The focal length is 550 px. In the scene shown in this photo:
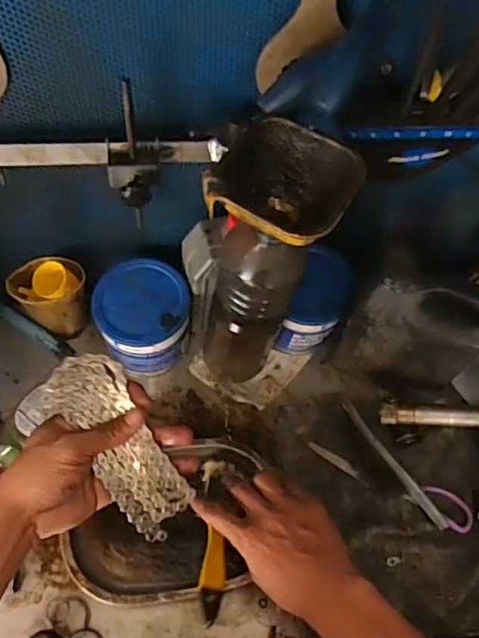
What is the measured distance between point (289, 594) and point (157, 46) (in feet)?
1.496

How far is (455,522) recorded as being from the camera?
1.930 feet

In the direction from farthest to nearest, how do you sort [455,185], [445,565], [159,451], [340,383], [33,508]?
[340,383] > [455,185] > [445,565] > [159,451] > [33,508]

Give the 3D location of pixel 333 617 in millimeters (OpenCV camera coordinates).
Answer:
(75, 239, 431)

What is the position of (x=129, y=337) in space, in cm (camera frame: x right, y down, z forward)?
(-11.6, 2.0, 58.0)

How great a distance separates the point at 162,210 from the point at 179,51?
16.3cm

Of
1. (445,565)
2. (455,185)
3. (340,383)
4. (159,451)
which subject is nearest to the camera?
(159,451)

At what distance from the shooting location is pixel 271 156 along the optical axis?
1.422 ft

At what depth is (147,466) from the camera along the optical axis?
0.457 metres

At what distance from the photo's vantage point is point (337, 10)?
41.0 centimetres

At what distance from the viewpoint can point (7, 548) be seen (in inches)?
15.41

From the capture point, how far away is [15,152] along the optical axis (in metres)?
0.469

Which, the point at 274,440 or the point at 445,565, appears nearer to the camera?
the point at 445,565

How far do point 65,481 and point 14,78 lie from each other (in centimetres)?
31.6

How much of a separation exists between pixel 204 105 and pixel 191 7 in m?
0.070

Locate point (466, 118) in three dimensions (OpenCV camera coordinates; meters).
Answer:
(0.181, -0.160, 0.463)

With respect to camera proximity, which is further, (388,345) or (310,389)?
(310,389)

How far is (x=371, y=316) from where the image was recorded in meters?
0.570

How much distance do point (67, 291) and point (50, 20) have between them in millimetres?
264

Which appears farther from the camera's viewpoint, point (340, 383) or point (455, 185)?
point (340, 383)

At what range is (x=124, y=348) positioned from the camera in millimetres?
591

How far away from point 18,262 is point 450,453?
536 millimetres

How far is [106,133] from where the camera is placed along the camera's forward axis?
1.636ft
